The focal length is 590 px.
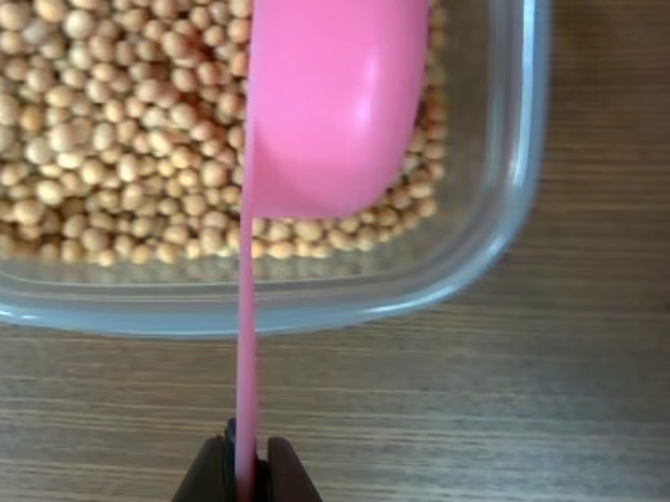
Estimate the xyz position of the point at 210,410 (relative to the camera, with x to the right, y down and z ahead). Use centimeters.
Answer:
(-4.8, 6.1, 21.9)

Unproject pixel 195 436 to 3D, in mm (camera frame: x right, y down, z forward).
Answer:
(-54, 71, 220)

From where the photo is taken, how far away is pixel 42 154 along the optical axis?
0.147 metres

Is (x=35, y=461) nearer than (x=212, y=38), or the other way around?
(x=212, y=38)

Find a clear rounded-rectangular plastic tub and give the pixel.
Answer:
(499,199)

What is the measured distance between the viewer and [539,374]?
24.1cm

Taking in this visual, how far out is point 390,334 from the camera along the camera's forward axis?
228mm

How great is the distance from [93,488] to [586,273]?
0.679 feet

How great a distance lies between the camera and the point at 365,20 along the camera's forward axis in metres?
0.114

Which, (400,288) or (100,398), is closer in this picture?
(400,288)

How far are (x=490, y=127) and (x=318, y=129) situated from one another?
0.058 meters

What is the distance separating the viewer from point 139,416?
21.5cm

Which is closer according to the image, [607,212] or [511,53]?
[511,53]

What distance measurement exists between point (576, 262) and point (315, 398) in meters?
0.112

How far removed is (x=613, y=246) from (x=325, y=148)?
161 mm

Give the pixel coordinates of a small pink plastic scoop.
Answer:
(336, 74)

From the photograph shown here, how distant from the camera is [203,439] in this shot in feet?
0.724

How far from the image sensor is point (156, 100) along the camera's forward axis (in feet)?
0.512

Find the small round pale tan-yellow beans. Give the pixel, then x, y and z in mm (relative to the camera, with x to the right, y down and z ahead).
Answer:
[76, 91], at (-70, -43, 150)

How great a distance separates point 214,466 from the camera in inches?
3.10
